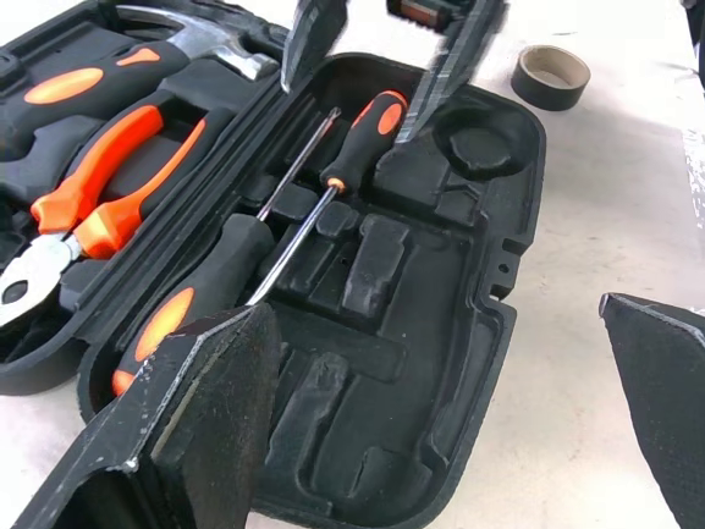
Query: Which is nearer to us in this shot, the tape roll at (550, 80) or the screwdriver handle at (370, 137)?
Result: The screwdriver handle
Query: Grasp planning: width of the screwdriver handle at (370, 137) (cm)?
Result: 2.0 cm
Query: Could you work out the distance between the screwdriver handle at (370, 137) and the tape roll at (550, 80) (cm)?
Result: 16.2 cm
